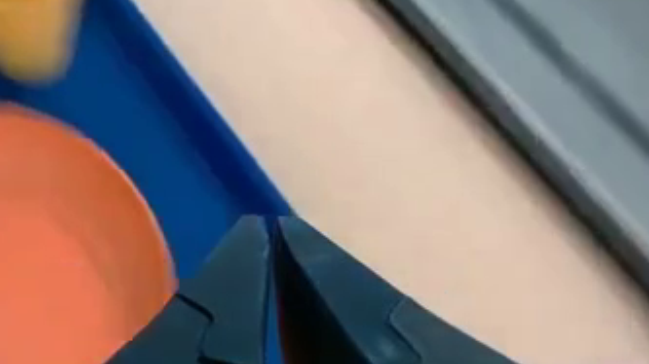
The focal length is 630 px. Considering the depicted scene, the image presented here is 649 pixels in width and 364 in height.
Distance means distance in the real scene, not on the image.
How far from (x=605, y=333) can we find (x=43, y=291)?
0.399m

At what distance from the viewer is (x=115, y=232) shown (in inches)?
15.63

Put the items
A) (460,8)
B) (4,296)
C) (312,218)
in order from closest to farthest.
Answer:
(4,296), (312,218), (460,8)

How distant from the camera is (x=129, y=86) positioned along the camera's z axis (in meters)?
0.464

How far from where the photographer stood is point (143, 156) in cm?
44.4

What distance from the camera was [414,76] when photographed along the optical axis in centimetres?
55.9

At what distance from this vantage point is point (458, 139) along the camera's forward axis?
1.787ft

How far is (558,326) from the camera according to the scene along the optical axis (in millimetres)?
495

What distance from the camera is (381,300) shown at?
7.8 cm

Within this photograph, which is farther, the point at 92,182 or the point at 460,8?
the point at 460,8

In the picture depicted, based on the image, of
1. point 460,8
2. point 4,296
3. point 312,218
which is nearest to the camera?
point 4,296

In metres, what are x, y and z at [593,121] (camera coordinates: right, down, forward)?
(0.712, -0.166, 1.821)

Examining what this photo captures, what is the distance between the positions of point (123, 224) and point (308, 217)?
0.449 feet

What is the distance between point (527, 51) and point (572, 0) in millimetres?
292

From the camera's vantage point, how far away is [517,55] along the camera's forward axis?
184.2cm

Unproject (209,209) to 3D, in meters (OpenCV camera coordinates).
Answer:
(-0.082, 0.019, 0.444)

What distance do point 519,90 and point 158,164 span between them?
149.9cm

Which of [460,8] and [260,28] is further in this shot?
[460,8]

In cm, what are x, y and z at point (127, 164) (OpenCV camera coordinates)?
(-14.0, -1.2, 43.7)

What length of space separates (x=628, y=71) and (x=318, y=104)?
1699 millimetres

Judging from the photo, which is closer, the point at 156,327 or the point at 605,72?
the point at 156,327

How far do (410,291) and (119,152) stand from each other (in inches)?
9.03

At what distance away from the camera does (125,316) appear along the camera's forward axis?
1.257 feet
